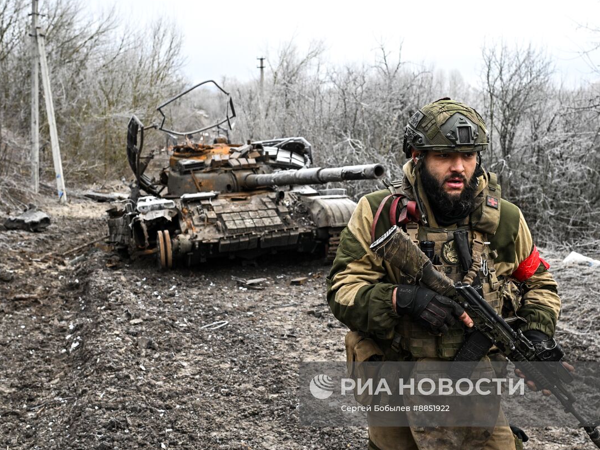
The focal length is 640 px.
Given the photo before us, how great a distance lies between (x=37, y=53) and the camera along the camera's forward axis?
16.9 m

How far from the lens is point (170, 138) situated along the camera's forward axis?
37.1 ft

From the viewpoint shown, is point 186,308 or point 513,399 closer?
point 513,399

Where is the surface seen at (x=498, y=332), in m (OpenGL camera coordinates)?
(0.74, -0.40, -2.39)

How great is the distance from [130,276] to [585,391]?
5.75 m

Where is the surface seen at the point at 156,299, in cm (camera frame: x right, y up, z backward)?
(-168, -88, -745)

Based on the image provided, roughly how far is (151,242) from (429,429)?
22.7 ft

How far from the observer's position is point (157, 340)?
6041mm

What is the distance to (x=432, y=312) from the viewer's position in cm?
230

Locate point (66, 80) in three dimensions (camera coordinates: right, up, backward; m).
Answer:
(-9.56, 5.90, -26.00)

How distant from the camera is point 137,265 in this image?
912 cm

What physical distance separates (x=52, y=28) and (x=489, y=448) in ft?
90.1

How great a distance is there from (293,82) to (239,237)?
17.1 m

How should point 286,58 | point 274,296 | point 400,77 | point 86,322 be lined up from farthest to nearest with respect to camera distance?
point 286,58 > point 400,77 > point 274,296 > point 86,322

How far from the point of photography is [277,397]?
4.80 metres

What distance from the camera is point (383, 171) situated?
736cm

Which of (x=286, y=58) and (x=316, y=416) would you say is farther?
(x=286, y=58)

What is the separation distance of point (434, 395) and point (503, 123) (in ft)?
39.7

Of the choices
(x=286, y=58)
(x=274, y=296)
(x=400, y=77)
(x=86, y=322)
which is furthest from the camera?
(x=286, y=58)

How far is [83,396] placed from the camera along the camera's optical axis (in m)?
4.67

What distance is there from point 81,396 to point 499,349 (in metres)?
3.33

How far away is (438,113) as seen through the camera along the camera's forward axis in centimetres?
245
